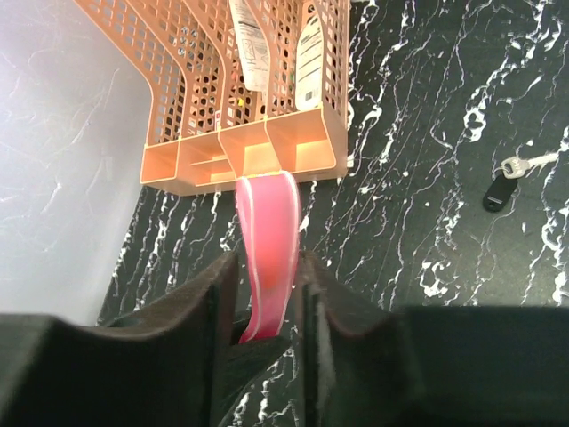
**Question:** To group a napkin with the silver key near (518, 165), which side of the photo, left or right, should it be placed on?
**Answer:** right

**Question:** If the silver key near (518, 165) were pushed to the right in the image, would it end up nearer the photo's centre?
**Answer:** no

